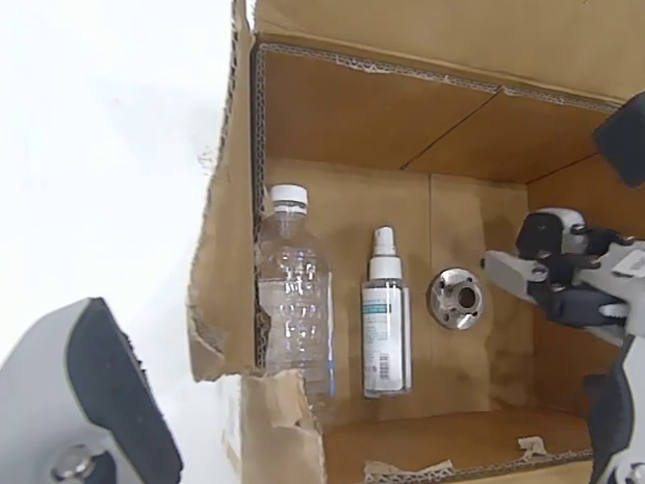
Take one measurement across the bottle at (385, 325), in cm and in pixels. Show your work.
Actual size: about 13.8 cm
Endpoints: (384, 227), (387, 394)
Apparent size = sqrt((387 - 384)^2 + (394 - 227)^2) = 167 px
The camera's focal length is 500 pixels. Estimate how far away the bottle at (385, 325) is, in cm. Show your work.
Distance = focal length * actual size / apparent size = 500 * 13.8 / 167 = 41.3 cm
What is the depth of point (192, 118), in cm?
38.6
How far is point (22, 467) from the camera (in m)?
0.08
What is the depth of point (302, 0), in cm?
24.2
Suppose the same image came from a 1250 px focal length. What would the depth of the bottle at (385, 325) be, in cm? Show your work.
Distance = focal length * actual size / apparent size = 1250 * 13.8 / 167 = 103.3 cm
